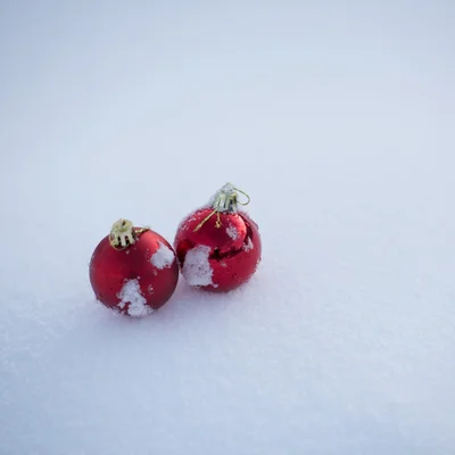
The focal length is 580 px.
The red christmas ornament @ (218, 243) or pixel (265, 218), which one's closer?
The red christmas ornament @ (218, 243)
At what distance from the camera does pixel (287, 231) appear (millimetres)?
486 mm
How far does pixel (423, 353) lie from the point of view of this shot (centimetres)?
36.6 cm
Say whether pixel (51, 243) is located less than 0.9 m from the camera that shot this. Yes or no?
Yes
